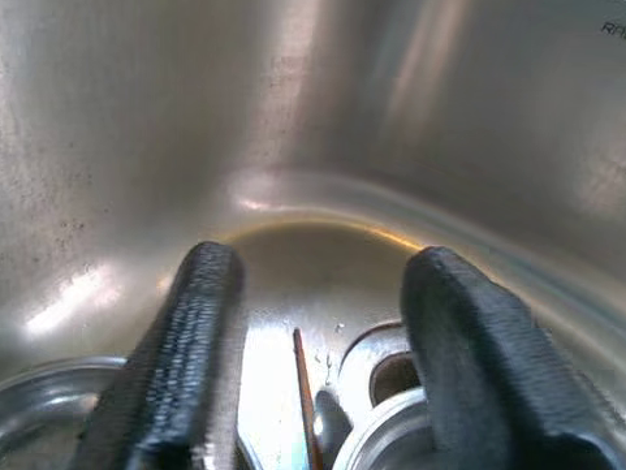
For point [197, 356] and point [236, 99], whose distance to the camera is larger?
A: point [236, 99] B: point [197, 356]
Answer: A
How far back from the lens is point [254, 426]?
A: 18.1 cm B: 7.4 cm C: 11.6 cm D: 28.2 cm
Answer: D
How far does point [236, 99] sit from point [254, 426]?
A: 9.8 cm B: 18.7 cm
Answer: B
What's the depth of point [124, 184] in this frame?
A: 7.1 cm B: 17.8 cm C: 28.2 cm D: 11.2 cm
Answer: C
If I drew a straight line from point [620, 227] to point [160, 387], how long would it be?
A: 22.4 cm B: 35.7 cm C: 14.0 cm D: 8.8 cm
Answer: B
